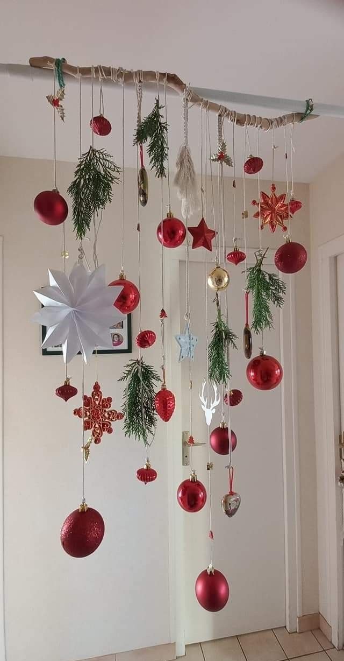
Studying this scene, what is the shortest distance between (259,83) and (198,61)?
0.23 metres

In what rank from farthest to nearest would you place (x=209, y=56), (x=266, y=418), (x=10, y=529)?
(x=266, y=418), (x=10, y=529), (x=209, y=56)

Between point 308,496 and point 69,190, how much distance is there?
1.94 meters

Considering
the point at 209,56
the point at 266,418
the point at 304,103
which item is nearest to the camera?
the point at 304,103

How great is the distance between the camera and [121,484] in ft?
5.65

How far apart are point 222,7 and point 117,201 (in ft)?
3.11

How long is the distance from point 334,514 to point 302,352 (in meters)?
0.80

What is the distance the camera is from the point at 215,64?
1100 millimetres

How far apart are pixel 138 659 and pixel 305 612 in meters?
0.86

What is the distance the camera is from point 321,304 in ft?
6.22

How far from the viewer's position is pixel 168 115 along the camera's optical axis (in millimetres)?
1345

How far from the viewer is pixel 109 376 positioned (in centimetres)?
173

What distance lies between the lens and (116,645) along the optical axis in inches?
66.4

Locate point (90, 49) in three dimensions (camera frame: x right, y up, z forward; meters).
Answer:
(-0.23, 0.78, 1.03)

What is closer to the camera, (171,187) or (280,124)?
(280,124)

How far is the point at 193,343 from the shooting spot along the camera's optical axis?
2.56ft

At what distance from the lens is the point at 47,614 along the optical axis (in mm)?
1626

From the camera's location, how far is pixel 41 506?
1649mm

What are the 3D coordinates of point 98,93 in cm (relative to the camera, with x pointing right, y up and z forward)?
(-23, 73, 115)

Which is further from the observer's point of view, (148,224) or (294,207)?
(148,224)

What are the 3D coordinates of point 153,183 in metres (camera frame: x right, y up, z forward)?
(-0.09, 0.69, 1.76)

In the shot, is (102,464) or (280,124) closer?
(280,124)

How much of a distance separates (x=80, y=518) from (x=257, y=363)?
39cm
